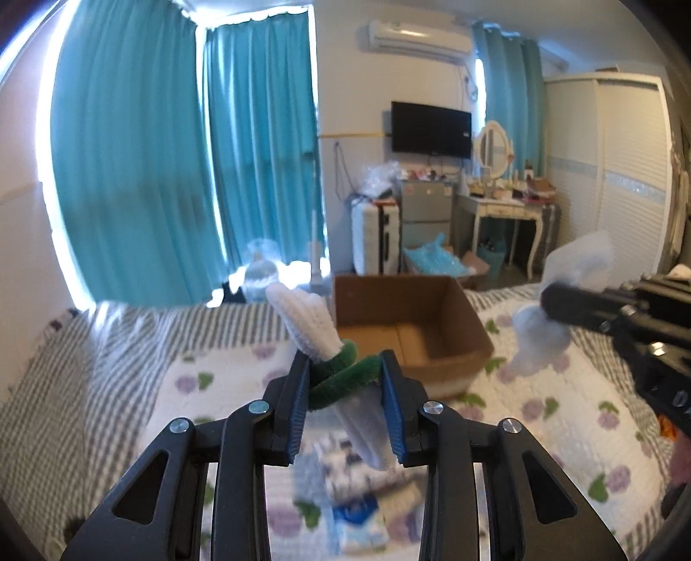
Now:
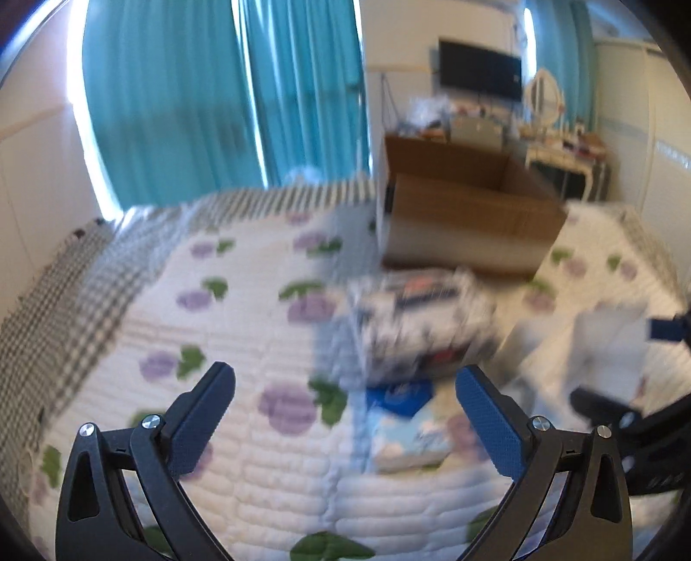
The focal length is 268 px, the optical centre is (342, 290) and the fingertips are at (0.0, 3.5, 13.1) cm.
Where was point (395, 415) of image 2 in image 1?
[352, 524]
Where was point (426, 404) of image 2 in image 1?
[372, 514]
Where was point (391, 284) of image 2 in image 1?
[343, 442]
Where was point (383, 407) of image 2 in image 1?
[344, 519]
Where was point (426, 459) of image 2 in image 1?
[376, 546]
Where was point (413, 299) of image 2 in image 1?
[359, 455]
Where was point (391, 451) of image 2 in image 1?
[352, 546]
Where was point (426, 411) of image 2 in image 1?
[372, 519]
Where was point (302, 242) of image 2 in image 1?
[269, 379]
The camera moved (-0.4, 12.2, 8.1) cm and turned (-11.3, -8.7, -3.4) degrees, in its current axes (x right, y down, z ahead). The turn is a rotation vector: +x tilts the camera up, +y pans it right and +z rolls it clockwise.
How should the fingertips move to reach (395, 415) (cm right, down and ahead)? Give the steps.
Match in image 1: (352, 524)
Lens distortion: too large to triangulate
Depth ~ 16.3 cm
Right of the camera ~ 3.6 cm
Down from the camera ~ 8.4 cm
From the fingertips = (right, down, depth) - fingertips = (3.6, 8.4, 16.3) - (0.0, 3.5, 13.1) = (3.6, 4.9, 3.2) cm
Would the fingertips close on that exact spot? no
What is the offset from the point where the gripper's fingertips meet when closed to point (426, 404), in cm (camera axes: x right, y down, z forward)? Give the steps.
Match in image 1: (372, 514)
Lens distortion: too large to triangulate
Depth ~ 16.8 cm
Right of the camera ~ 5.9 cm
Down from the camera ~ 8.0 cm
From the fingertips = (right, down, depth) - fingertips = (5.9, 8.0, 16.8) - (0.0, 3.5, 13.1) = (5.9, 4.5, 3.7) cm
Would the fingertips close on that exact spot? no
